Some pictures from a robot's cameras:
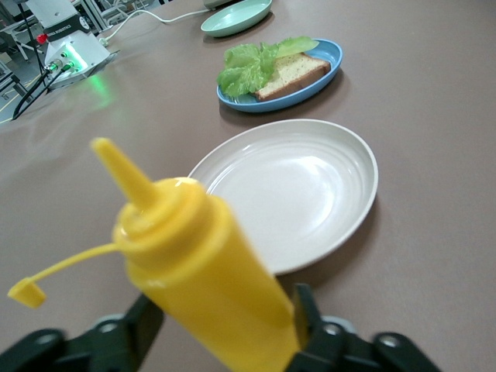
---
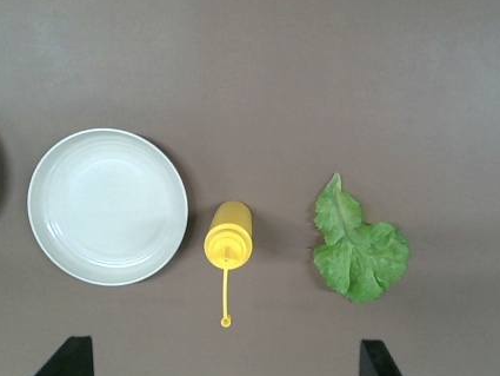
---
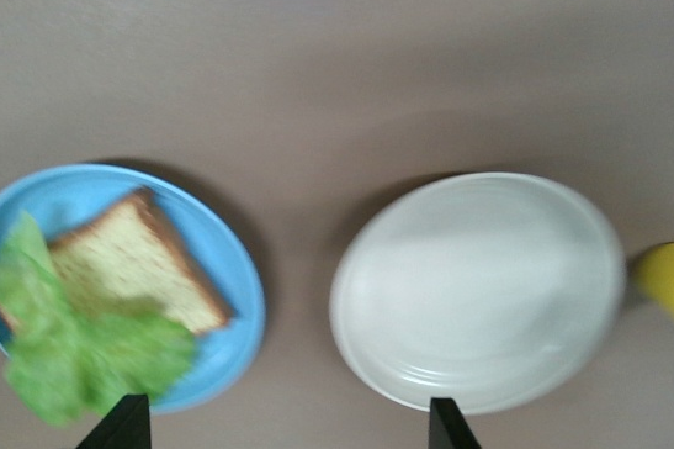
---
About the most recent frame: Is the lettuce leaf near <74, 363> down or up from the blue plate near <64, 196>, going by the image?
down
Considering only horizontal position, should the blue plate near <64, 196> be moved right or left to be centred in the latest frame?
right
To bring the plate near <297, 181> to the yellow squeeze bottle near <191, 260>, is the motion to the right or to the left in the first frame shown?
left
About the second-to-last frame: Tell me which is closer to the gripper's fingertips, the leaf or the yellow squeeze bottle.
yellow squeeze bottle
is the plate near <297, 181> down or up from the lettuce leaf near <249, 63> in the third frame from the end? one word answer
down
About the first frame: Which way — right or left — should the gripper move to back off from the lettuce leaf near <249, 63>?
left
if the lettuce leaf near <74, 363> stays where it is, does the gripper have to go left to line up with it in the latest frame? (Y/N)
Y
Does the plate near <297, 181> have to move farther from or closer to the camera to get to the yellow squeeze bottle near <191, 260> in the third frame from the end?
closer
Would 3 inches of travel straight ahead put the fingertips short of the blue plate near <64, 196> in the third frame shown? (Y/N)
Y
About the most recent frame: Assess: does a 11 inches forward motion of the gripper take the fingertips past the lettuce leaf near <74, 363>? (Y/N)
Y
